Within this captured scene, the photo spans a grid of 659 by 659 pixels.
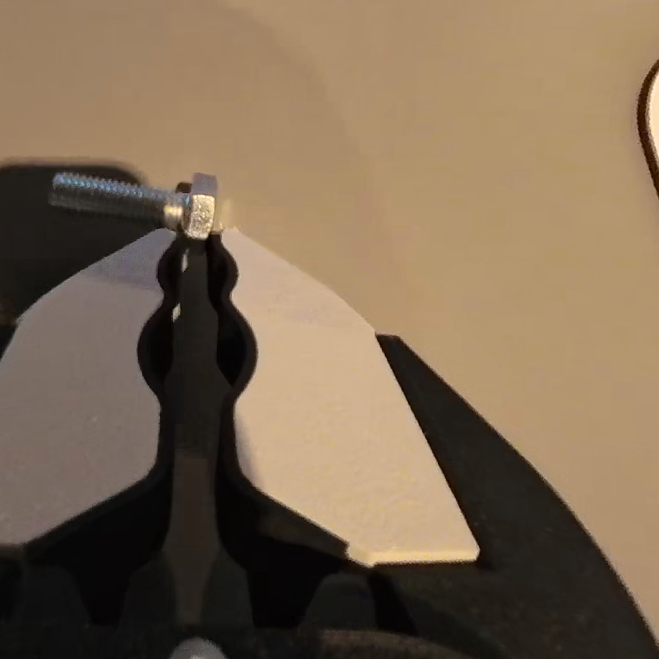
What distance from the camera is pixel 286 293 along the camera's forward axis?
0.11m

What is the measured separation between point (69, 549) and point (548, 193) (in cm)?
16.2

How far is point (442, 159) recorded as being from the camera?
173mm

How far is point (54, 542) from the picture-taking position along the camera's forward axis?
0.06m

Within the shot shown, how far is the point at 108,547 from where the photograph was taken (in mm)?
69

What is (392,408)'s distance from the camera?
0.292 feet

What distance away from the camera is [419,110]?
17.2cm

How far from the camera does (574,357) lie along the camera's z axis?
18.0 centimetres

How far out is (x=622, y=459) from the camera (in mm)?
181

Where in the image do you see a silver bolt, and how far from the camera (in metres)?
[128,199], 0.128 metres

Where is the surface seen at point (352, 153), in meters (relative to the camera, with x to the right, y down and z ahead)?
(0.005, -0.050, 0.164)

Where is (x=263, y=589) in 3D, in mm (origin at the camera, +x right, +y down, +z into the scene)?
(-9, 33, 79)
